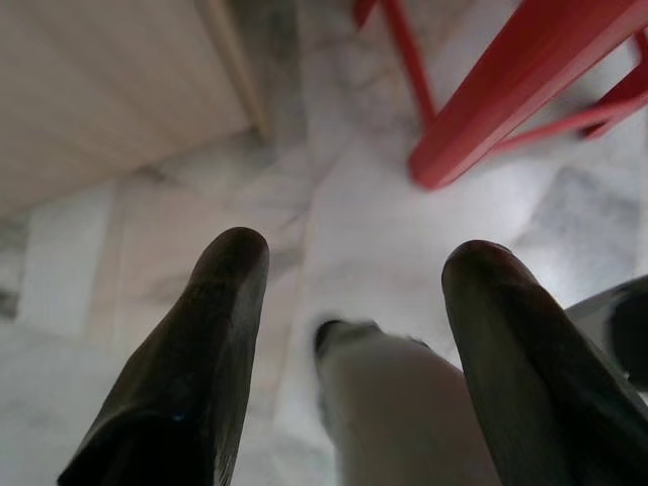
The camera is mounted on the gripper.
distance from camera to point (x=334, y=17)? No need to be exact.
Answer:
around 73 cm
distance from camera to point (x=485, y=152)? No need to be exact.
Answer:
around 53 cm
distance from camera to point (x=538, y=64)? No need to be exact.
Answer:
around 35 cm
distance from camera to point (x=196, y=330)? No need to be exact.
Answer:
around 6 cm
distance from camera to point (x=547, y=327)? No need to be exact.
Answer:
around 7 cm
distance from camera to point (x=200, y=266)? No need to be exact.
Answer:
around 8 cm
